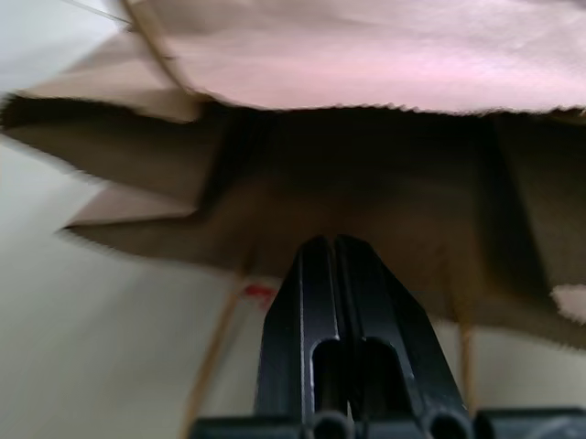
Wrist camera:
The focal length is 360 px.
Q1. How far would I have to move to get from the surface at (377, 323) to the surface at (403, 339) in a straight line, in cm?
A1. 0.5 centimeters

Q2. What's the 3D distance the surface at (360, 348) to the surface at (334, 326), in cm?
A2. 0.6 centimeters

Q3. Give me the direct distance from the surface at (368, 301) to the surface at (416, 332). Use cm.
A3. 1.0 centimeters

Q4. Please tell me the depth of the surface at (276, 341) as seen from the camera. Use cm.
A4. 6.4 centimeters

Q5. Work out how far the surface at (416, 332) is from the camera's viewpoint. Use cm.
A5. 6.4 centimeters

